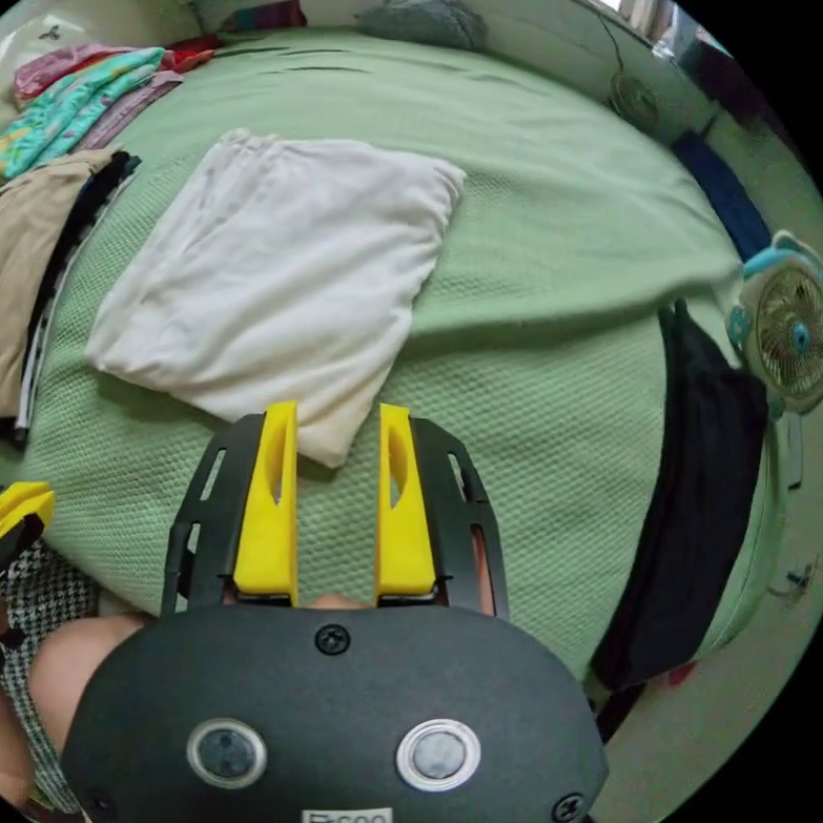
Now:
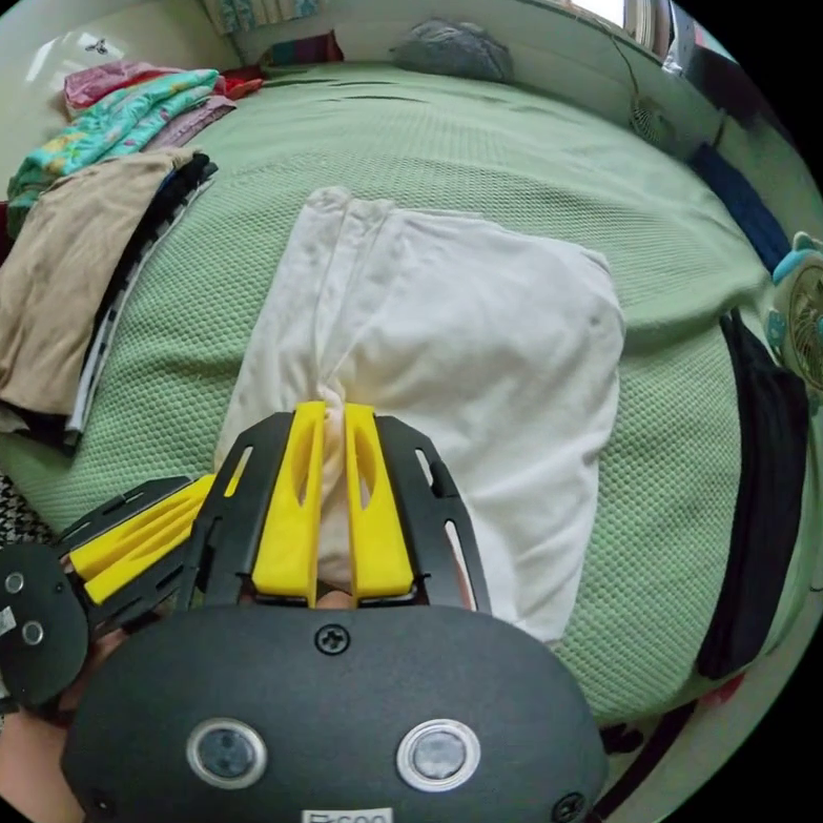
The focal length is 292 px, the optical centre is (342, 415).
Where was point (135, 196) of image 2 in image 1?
[55, 210]
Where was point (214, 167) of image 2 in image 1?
[137, 161]
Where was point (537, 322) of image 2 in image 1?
[401, 319]
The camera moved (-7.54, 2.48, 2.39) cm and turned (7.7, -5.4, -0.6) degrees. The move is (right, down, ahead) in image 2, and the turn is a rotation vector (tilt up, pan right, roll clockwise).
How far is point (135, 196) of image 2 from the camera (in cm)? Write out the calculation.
In image 1: (55, 210)
Lens distortion: too large to triangulate
Depth: about 19.8 cm
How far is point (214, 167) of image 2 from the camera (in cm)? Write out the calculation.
In image 1: (137, 161)
Lens distortion: too large to triangulate
Depth: about 30.1 cm
